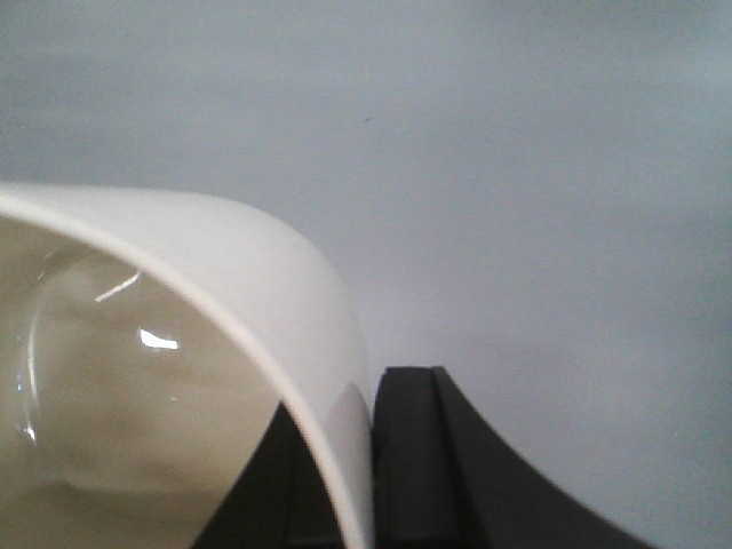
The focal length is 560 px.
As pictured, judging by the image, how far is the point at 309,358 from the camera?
0.371ft

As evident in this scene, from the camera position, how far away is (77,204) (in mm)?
98

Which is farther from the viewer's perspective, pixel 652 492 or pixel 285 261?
pixel 652 492

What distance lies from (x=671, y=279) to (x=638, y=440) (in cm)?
33.6

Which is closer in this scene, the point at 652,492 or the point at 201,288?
the point at 201,288

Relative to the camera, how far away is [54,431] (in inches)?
6.36

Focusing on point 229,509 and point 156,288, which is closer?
point 229,509

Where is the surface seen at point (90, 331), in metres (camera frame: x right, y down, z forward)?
(-0.075, 0.021, 0.157)

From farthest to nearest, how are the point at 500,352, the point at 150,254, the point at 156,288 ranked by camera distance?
the point at 500,352 → the point at 156,288 → the point at 150,254

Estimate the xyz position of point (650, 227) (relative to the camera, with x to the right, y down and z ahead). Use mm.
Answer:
(609, -62, 1219)

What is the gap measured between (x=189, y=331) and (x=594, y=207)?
1.214m

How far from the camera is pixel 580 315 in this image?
1.153 metres

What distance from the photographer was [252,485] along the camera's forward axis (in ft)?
0.255

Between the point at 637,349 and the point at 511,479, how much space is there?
46.58 inches

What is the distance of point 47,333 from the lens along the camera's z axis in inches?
6.19

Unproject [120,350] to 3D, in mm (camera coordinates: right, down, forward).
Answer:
(-69, 27, 160)

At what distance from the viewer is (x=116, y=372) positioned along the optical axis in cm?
16.1

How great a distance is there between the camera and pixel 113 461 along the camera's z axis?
0.159 m

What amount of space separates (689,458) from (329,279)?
88.6 centimetres

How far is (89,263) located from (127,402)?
1.63 inches

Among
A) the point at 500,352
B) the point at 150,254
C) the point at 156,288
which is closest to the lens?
the point at 150,254

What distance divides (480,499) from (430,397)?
1.23 inches

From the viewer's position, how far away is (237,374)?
0.519 feet
